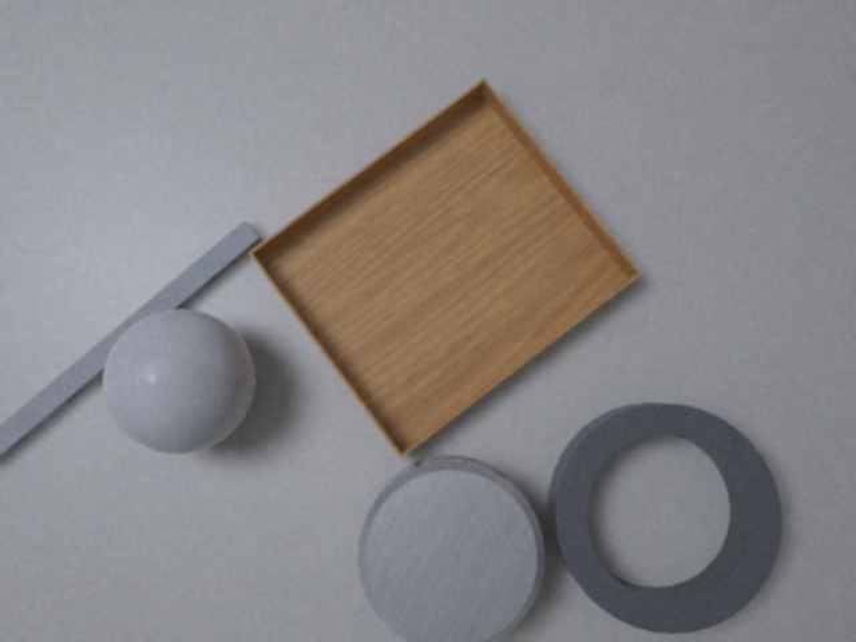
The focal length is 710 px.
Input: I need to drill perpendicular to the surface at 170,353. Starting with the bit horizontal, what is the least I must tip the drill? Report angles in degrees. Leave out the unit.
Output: 67
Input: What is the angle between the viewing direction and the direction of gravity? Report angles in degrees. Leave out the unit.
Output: 6
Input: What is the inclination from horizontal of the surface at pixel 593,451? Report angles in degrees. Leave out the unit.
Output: 0
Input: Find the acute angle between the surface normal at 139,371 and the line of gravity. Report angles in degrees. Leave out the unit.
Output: 12
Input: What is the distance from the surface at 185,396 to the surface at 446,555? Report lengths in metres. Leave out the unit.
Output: 0.134
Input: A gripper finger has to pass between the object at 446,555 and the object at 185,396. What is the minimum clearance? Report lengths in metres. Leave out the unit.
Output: 0.072
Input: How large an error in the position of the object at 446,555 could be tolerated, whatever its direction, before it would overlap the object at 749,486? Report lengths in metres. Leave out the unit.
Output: 0.008
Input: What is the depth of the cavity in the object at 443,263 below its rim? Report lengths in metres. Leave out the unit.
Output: 0.016
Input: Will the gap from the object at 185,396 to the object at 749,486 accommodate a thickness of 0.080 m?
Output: yes
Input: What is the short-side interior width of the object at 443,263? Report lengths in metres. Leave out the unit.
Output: 0.123
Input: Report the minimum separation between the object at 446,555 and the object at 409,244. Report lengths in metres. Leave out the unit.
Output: 0.006
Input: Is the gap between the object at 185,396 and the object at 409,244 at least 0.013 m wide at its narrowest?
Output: yes
